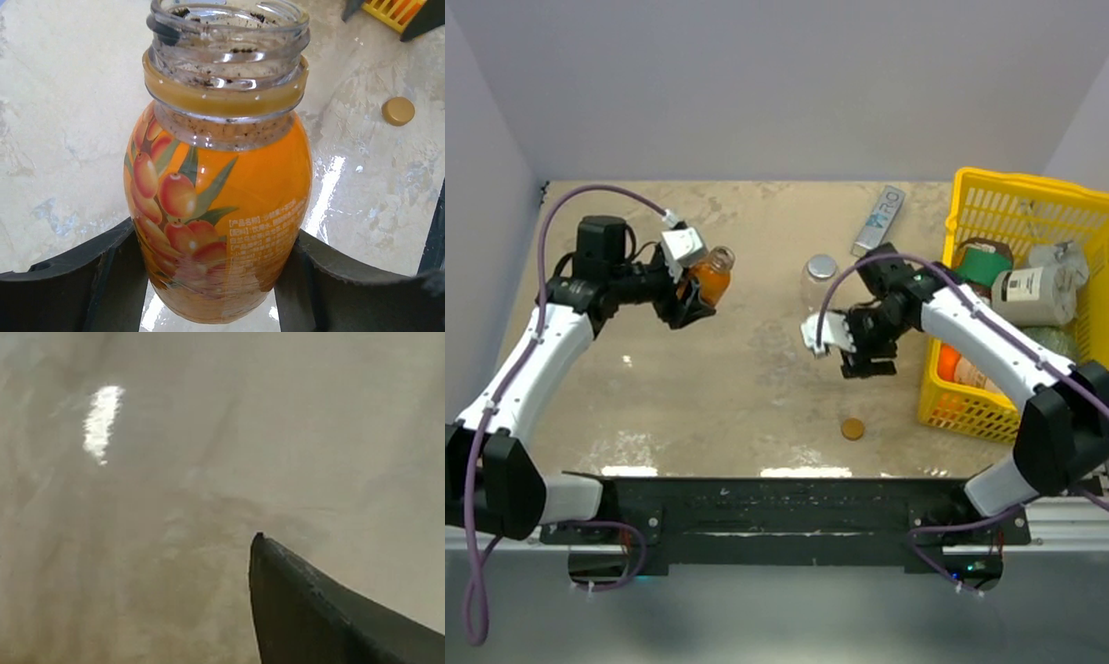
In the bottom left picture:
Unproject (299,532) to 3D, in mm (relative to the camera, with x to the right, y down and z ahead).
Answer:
(35, 16, 294)

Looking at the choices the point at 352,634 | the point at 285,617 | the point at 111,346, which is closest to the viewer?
the point at 352,634

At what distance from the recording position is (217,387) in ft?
0.827

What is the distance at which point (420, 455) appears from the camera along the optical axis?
292mm

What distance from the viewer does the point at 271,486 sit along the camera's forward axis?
279 mm

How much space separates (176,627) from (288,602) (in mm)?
191

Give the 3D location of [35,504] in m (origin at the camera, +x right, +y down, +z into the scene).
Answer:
(-0.080, 0.003, 0.254)

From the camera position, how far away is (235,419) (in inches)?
10.26

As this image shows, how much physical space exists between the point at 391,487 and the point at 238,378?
0.305ft

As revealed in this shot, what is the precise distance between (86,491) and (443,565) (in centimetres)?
18.3

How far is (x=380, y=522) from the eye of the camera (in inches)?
11.92

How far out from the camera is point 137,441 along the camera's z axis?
0.253 m

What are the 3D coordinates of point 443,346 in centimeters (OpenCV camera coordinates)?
(9.2, -6.4, 27.1)

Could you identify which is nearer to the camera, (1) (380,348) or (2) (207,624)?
(1) (380,348)

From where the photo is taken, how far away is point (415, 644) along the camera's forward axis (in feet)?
0.289

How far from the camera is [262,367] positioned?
0.253m

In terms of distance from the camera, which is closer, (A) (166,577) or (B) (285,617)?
(B) (285,617)

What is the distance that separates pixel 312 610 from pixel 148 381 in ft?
0.525

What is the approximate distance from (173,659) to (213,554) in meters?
0.062

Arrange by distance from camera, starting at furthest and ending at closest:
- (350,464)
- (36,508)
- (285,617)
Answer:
(350,464) → (36,508) → (285,617)

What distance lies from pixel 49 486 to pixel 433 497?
0.585 feet

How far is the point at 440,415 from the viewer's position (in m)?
0.286

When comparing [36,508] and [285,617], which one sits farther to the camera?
[36,508]
